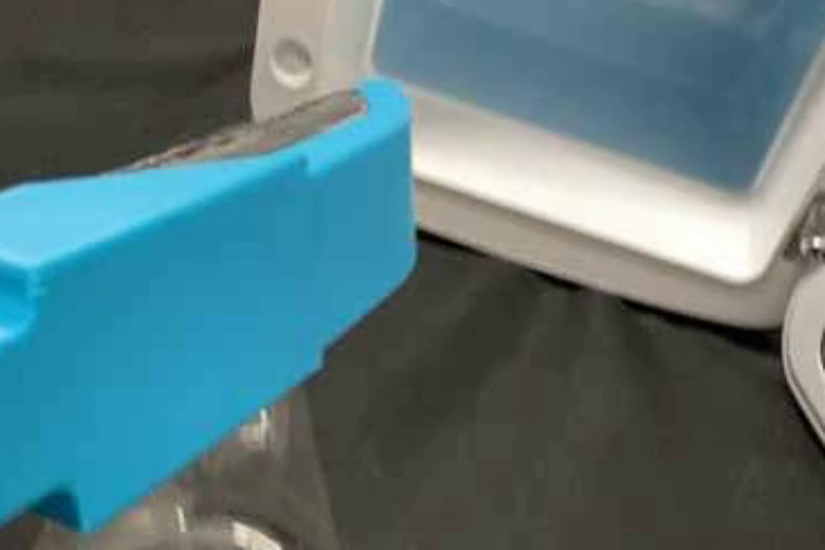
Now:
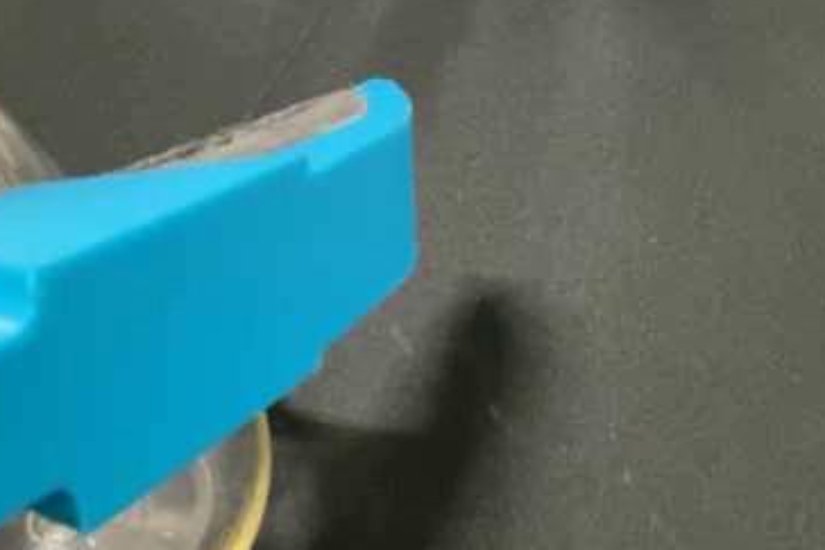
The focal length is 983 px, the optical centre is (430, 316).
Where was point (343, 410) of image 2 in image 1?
out of view
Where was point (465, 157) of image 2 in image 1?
[491, 438]
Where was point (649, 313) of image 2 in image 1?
out of view
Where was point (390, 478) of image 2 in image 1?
out of view
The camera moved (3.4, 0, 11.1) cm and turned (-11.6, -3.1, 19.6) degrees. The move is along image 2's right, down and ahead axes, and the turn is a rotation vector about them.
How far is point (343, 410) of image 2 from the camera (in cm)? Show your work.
Same point in image 1: out of view, so can't triangulate
Estimated depth ≈ 19.6 cm
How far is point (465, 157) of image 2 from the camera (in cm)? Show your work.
Same point in image 1: (491, 438)
Lens distortion: small
Without the rotation = (491, 438) rotated by (11.6, 3.1, -19.6) degrees = (547, 205)
Disparity in x = 547 − 465 = 82 px
Pixels from centre = 547 − 430 = 117 px
Depth = (focal length × move right − pixels from centre × move ahead) / disparity = (983 × 3.4 − 117 × 11.1) / 82 = (3342.2 − 1298.7) / 82 = 2043.5 / 82 = 24.9 cm
